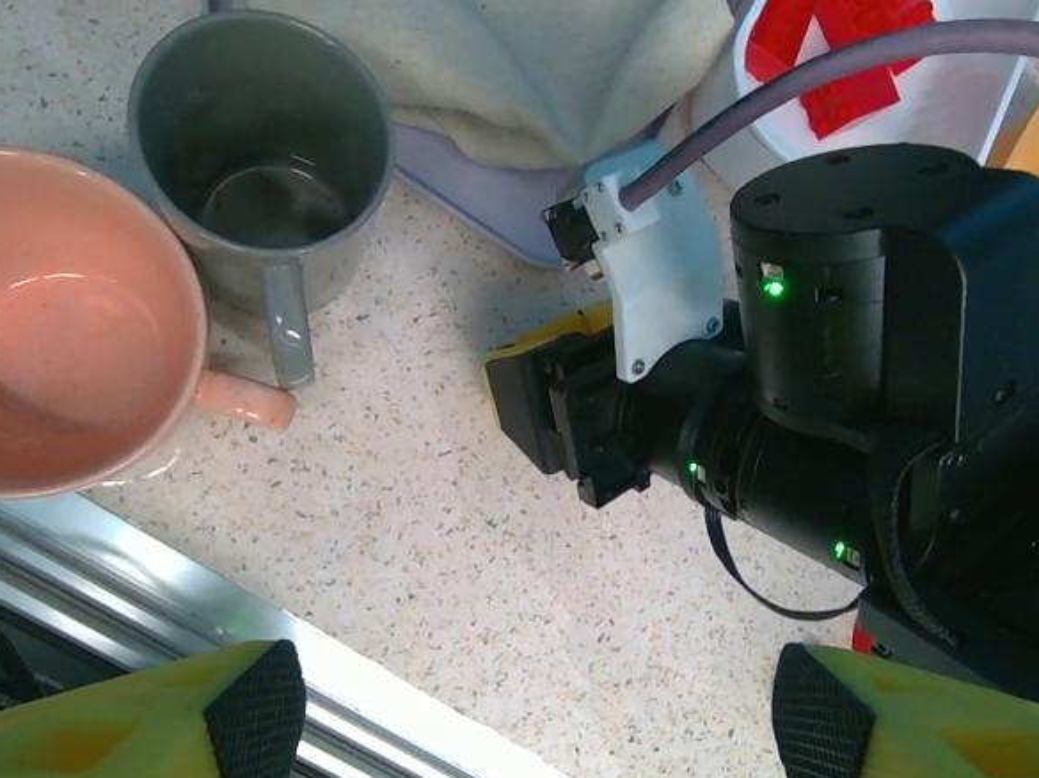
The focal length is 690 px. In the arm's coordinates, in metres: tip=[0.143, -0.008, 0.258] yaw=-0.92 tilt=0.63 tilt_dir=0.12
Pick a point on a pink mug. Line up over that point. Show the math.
Pink mug: at (57, 322)
Spot straight below the gripper: (359, 525)
Gap right in the picture ≈ -0.125 m
Gap up in the picture ≈ 0.088 m
Picture right, in the arm's axes = (cos(yaw), sin(yaw)) = (cos(-0.92), sin(-0.92)) = (0.606, -0.796)
Picture up, in the arm's axes = (-sin(yaw), cos(yaw)) = (0.796, 0.606)
Move = gap right × picture right + gap up × picture up = -0.125 × (0.606, -0.796) + 0.088 × (0.796, 0.606) = (-0.006, 0.153) m
New position = tip + move = (0.143, -0.008) + (-0.006, 0.153) = (0.137, 0.145) m
Distance to move = √((-0.006)² + 0.153²) = 0.153 m
Lined up already (within 0.02 m)? 0.153 ≥ 0.02, so no
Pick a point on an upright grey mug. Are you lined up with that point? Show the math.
Upright grey mug: at (265, 151)
Spot straight below the gripper: (359, 525)
Gap right in the picture ≈ -0.046 m
Gap up in the picture ≈ 0.168 m
Picture right, in the arm's axes = (cos(yaw), sin(yaw)) = (cos(-0.92), sin(-0.92)) = (0.606, -0.796)
Picture up, in the arm's axes = (-sin(yaw), cos(yaw)) = (0.796, 0.606)
Move = gap right × picture right + gap up × picture up = -0.046 × (0.606, -0.796) + 0.168 × (0.796, 0.606) = (0.106, 0.138) m
New position = tip + move = (0.143, -0.008) + (0.106, 0.138) = (0.249, 0.130) m
Distance to move = √(0.106² + 0.138²) = 0.174 m
Lined up (within 0.02 m)? 0.174 ≥ 0.02, so no
